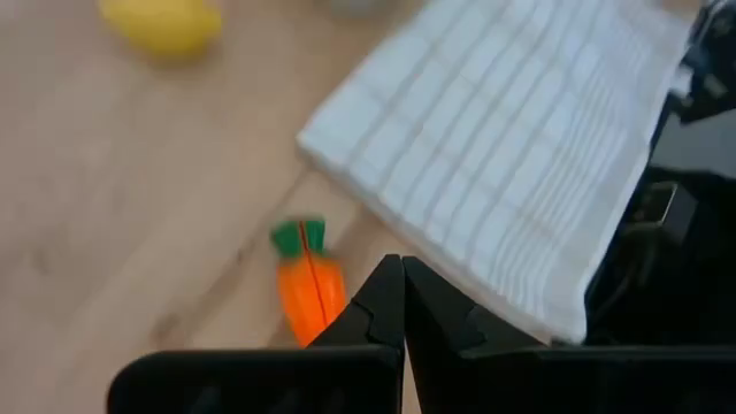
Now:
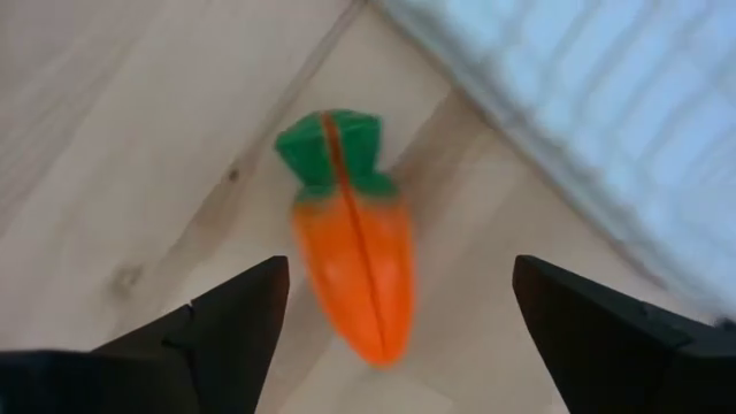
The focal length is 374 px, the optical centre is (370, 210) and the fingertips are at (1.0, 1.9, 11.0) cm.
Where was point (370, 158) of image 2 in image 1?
[321, 239]
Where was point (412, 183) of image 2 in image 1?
[342, 255]
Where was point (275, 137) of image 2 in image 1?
[266, 233]
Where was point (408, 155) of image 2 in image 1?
[339, 240]
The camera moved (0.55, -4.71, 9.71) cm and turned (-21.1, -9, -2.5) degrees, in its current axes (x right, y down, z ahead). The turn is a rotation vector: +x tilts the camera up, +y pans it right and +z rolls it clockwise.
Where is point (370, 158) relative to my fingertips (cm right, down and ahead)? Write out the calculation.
Match in image 1: (321, 239)
Lens distortion: small
Corrected for the turn = (321, 239) rotated by (21.1, 9, 2.5) degrees = (382, 97)
Shift in y = 97 - 158 = -61 px
Pixels from centre = 97 - 210 = -113 px
Depth = (focal length · move down - pixels from centre · move ahead) / shift = (374 · (-4.71) - (-113) · 9.71) / (-61) = (-1761.54 - (-1097.23)) / (-61) = -664.31 / (-61) = 10.9 cm
Right of the camera = (x - centre x) · depth / focal length = (370 - 370) · 10.9 / 374 = 0.0 cm
Down from the camera = (y - centre y) · depth / focal length = (158 - 210) · 10.9 / 374 = -1.5 cm
From the fingertips = (right, down, depth) - fingertips = (0.0, -1.5, 10.9) - (1.0, 1.9, 11.0) = (-1.0, -3.4, -0.1) cm
If I closed now, would that point be between the fingertips? no
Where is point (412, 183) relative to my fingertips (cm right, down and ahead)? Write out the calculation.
Match in image 1: (342, 255)
Lens distortion: small
Corrected for the turn = (342, 255) rotated by (21.1, 9, 2.5) degrees = (403, 115)
Shift in y = 115 - 183 = -68 px
Pixels from centre = 115 - 210 = -95 px
Depth = (focal length · move down - pixels from centre · move ahead) / shift = (374 · (-4.71) - (-95) · 9.71) / (-68) = (-1761.54 - (-922.45)) / (-68) = -839.09 / (-68) = 12.3 cm
Right of the camera = (x - centre x) · depth / focal length = (412 - 370) · 12.3 / 374 = 1.4 cm
Down from the camera = (y - centre y) · depth / focal length = (183 - 210) · 12.3 / 374 = -0.9 cm
From the fingertips = (right, down, depth) - fingertips = (1.4, -0.9, 12.3) - (1.0, 1.9, 11.0) = (0.4, -2.8, 1.3) cm
If I closed now, would that point be between the fingertips? no
